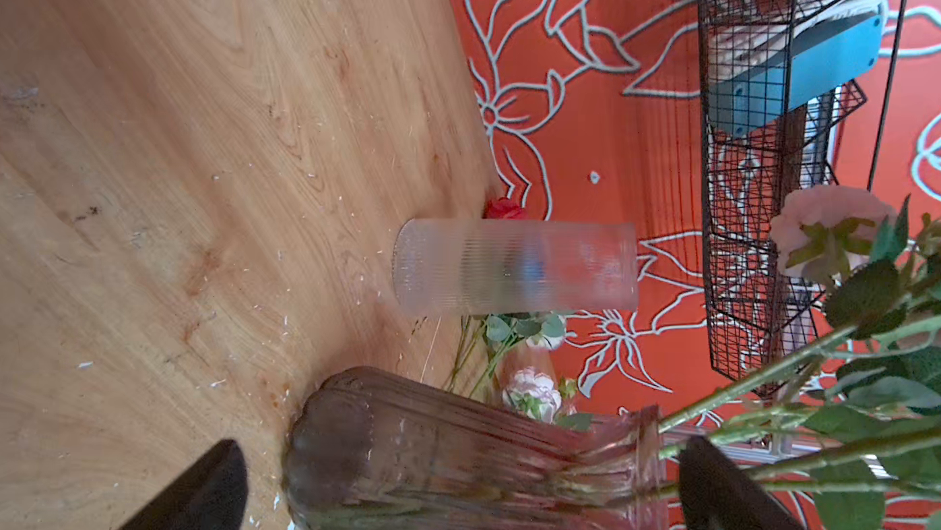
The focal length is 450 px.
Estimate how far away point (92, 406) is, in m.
0.192
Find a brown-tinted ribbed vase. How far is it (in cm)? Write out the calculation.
Location: (419, 471)
Edge pixels: (285, 463), (666, 516)
Span in pixels = √((666 − 285)² + (516 − 463)²) = 385 px
Real span ≈ 21.1 cm
Depth = focal length × real span / span in pixels = 450 × 21.1 / 385 = 24.7 cm
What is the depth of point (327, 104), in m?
0.339
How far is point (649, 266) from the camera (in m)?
0.722
